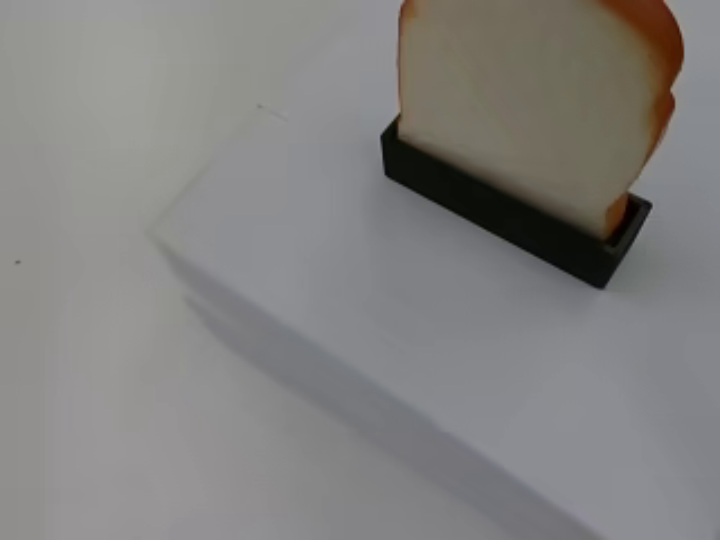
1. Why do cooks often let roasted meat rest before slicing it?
Resting helps the meat hold on to its juices when it is cut.
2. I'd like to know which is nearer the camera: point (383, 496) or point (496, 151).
Point (496, 151)
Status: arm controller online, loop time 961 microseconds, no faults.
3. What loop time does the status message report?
The reported loop time is 961 microseconds.
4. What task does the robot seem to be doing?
It seems to be picking up a slice of bread from a holder or placing it there.
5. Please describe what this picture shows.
A slice of white bread with a brown crust stands upright in a narrow black holder on a white box-like surface.
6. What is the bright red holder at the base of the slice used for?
The holder is black, not red; it keeps the slice upright.
